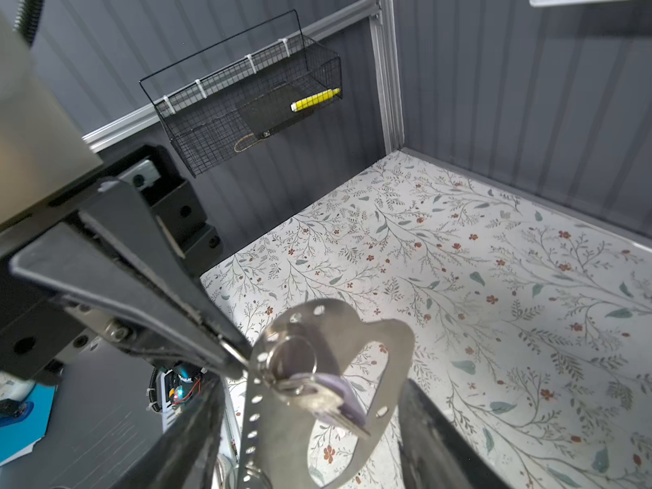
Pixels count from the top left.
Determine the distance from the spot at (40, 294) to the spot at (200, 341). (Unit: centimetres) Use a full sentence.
Between the spot at (40, 294) and the spot at (200, 341), the distance is 7.3 centimetres.
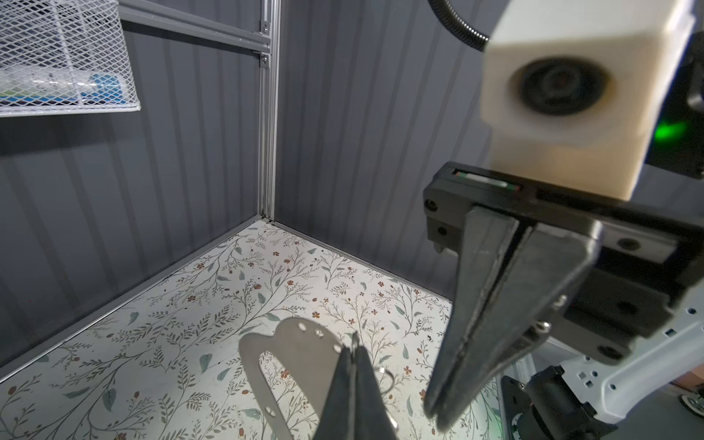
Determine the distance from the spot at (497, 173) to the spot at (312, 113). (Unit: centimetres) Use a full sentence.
Between the spot at (497, 173) and the spot at (312, 113), the distance is 62.5 centimetres.
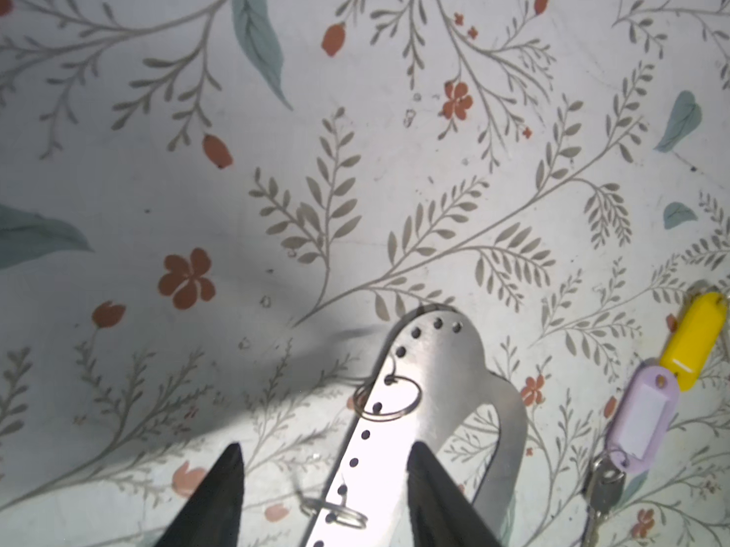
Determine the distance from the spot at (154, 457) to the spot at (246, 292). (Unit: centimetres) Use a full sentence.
Between the spot at (154, 457) and the spot at (246, 292), the distance is 5.5 centimetres.
